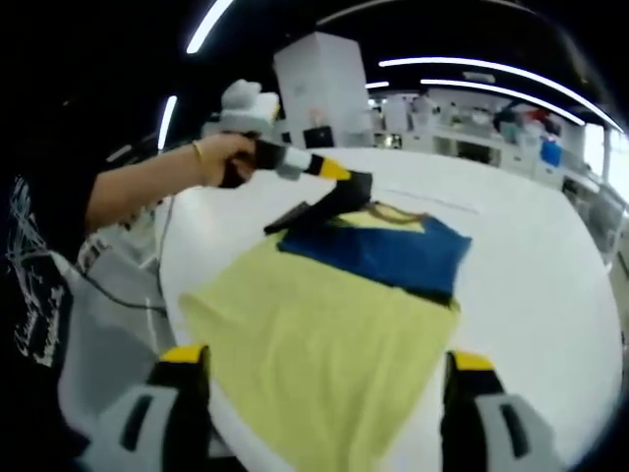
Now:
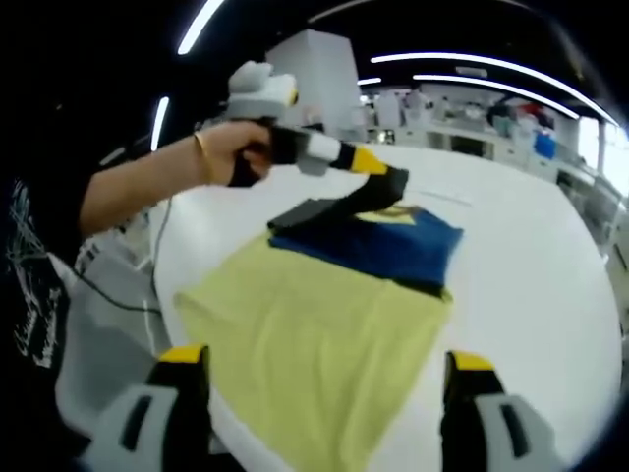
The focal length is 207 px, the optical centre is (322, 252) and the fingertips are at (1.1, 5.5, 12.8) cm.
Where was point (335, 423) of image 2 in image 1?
[345, 424]
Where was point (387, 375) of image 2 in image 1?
[398, 379]
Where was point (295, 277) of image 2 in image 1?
[304, 282]
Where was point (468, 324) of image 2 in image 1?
[476, 333]
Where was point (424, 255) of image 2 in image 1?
[432, 263]
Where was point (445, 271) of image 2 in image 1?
[454, 280]
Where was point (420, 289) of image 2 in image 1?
[428, 298]
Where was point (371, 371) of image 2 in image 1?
[381, 375]
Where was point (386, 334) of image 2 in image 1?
[396, 341]
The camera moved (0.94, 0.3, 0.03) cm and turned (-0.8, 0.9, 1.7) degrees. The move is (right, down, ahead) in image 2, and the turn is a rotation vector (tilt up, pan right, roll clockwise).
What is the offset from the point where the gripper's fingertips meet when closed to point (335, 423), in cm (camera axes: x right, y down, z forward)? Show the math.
Match in image 1: (345, 424)
Lens distortion: too large to triangulate
Depth by eye ≈ 13.0 cm
Right of the camera ≈ 1.1 cm
Down from the camera ≈ 14.4 cm
From the fingertips = (right, down, depth) - fingertips = (1.1, 14.4, 13.0) - (1.1, 5.5, 12.8) = (0.0, 8.9, 0.2) cm
Is that point where the fingertips would close? no
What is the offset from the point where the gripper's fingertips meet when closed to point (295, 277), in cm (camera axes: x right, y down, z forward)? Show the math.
Match in image 1: (304, 282)
Lens distortion: small
Without the rotation = (304, 282) rotated by (0.8, -0.9, -1.7) degrees = (302, 280)
Disparity in x = 302 - 295 = 7 px, too small to triangulate
Depth by eye ≈ 28.9 cm
Right of the camera ≈ -3.9 cm
Down from the camera ≈ 3.6 cm
From the fingertips = (right, down, depth) - fingertips = (-3.9, 3.6, 28.9) - (1.1, 5.5, 12.8) = (-5.0, -1.9, 16.1) cm
Is that point where the fingertips would close? no
